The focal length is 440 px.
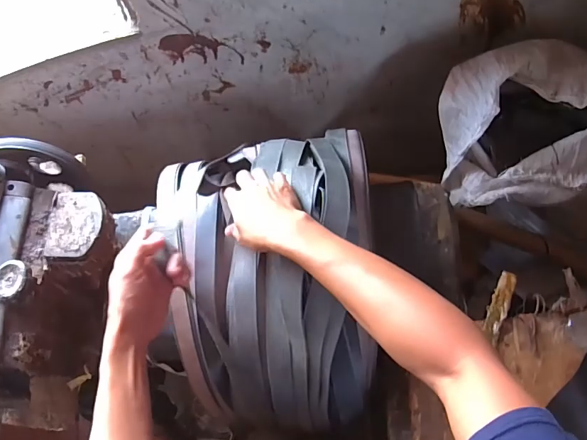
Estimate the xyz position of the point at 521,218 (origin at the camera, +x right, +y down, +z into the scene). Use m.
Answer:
(0.589, -0.023, 1.016)

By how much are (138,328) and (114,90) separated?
684mm

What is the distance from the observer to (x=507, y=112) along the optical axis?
2.557ft

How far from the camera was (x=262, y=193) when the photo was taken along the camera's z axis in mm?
517

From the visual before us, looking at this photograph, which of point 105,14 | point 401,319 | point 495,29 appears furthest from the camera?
point 495,29

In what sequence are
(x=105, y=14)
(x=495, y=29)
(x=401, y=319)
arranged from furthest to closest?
(x=495, y=29)
(x=105, y=14)
(x=401, y=319)

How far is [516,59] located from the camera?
71.6 centimetres

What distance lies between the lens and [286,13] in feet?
2.513

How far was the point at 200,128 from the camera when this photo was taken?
3.625 ft

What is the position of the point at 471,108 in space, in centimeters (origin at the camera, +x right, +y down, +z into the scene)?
(32.9, -20.9, 74.0)

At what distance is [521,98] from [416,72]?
0.292 meters

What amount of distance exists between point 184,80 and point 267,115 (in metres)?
0.252

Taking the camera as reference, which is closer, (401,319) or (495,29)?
(401,319)

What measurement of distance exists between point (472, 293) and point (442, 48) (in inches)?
23.85

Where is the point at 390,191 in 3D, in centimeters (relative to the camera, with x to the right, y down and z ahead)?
(16.0, -4.9, 70.6)

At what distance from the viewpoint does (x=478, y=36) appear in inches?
33.91

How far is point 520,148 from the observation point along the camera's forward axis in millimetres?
778

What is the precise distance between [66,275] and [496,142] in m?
0.801

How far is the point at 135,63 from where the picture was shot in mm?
823

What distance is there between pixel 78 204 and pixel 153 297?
0.769 ft

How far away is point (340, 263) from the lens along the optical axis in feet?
1.374

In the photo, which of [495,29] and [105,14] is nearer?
[105,14]
